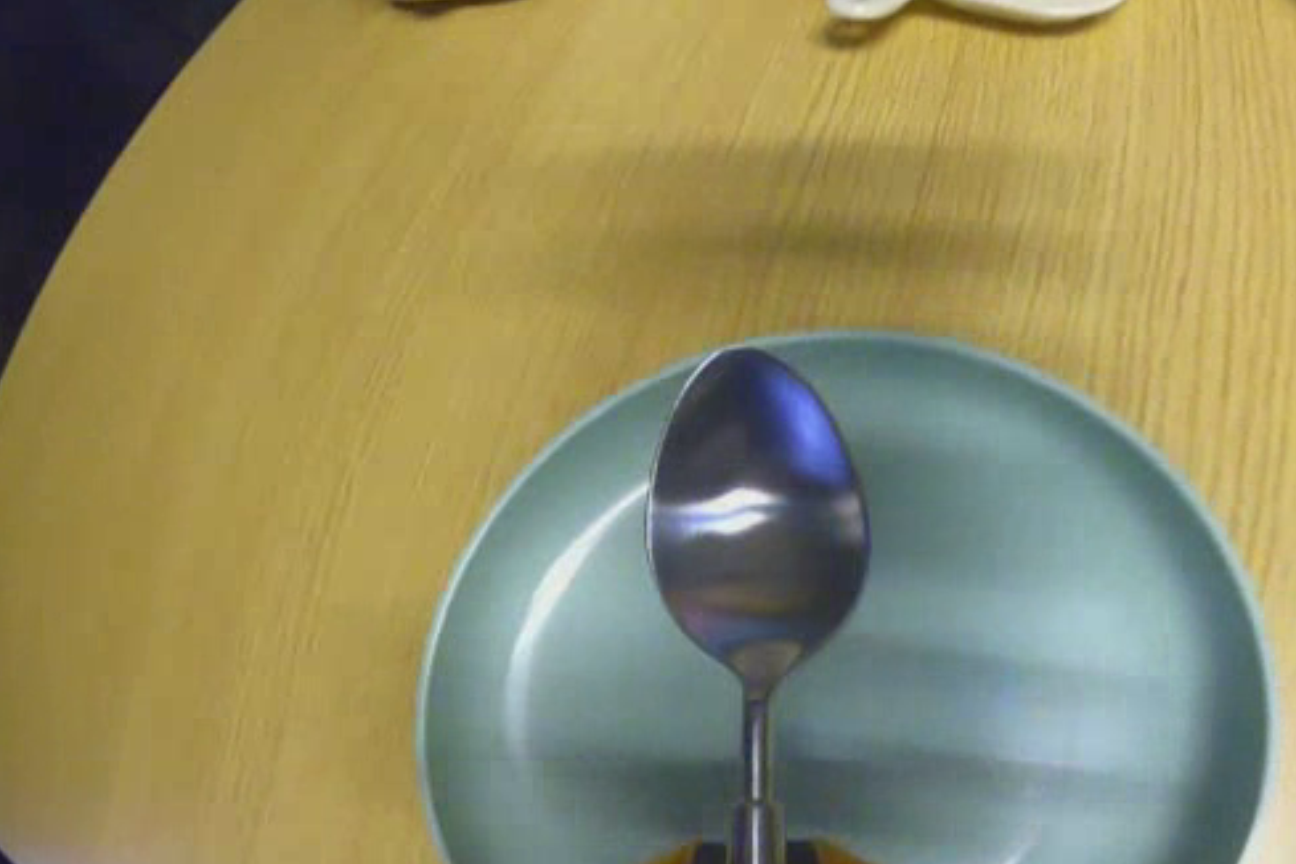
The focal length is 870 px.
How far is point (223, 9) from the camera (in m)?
0.616
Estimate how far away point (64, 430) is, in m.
0.313
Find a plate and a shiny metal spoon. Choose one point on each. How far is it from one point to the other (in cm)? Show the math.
Plate: at (1021, 714), depth ~ 19.4 cm
Shiny metal spoon: at (761, 541), depth ~ 14.8 cm
Difference across the image ~ 7.8 cm
Depth difference = 19.4 - 14.8 = 4.6 cm
Straight-line distance = sqrt(difference across the image**2 + depth difference**2) = sqrt(7.8**2 + 4.6**2) = 9.1 cm
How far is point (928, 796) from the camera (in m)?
0.194
